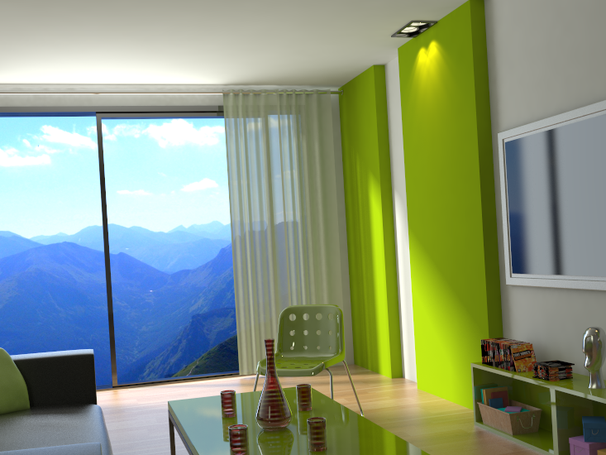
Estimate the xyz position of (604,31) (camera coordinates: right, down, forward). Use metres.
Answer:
(1.48, -0.96, 3.66)

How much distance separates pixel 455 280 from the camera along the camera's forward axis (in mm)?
5006

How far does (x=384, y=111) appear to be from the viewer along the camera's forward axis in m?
6.22

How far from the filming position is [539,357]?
4.28 metres

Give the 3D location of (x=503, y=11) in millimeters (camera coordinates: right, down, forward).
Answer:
(1212, -1303, 4497)

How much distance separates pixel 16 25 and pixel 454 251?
3180 mm

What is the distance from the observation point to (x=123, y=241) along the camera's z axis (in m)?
12.5

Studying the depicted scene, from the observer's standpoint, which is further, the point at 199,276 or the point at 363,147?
the point at 199,276

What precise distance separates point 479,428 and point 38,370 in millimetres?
2573

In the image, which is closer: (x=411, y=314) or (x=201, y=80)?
(x=411, y=314)

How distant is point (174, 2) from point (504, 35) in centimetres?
199

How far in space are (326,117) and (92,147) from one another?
669 cm

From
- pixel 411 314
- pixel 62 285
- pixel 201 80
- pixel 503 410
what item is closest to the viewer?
pixel 503 410

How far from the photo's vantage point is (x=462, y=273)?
4.90 m

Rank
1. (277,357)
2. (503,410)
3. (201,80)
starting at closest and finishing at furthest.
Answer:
(503,410) → (277,357) → (201,80)

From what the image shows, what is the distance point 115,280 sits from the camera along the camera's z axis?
40.7ft

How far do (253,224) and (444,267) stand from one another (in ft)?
6.95

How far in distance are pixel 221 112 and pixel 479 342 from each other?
10.8ft

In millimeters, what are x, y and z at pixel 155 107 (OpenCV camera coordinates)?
(-1310, -1069, 6547)

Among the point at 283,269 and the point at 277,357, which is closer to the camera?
the point at 277,357

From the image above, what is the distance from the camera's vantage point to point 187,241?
12.7 meters

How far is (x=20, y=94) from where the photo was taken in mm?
6239

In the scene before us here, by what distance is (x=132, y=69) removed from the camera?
5.87 m
